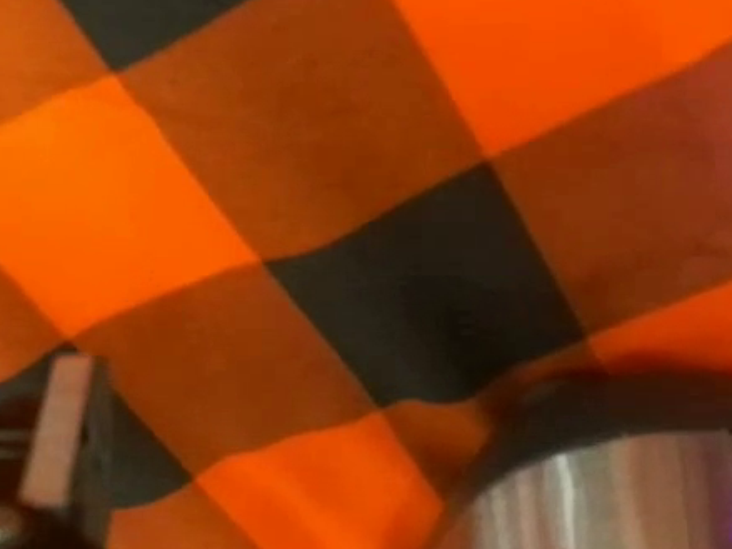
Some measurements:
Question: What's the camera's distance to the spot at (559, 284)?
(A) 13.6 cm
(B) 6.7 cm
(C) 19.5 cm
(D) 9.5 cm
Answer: C

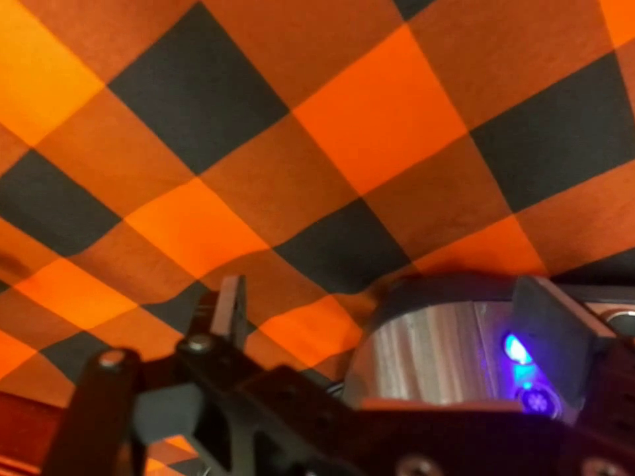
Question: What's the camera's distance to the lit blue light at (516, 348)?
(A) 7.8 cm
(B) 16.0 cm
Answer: B

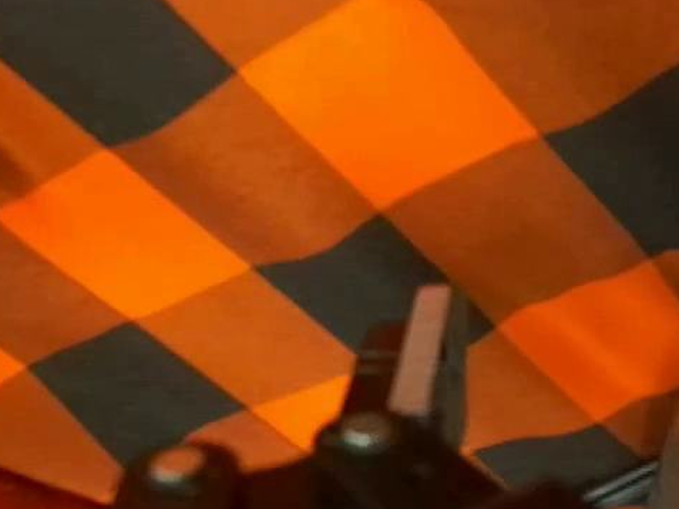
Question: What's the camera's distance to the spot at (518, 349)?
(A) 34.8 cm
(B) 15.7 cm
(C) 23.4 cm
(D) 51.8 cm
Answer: C

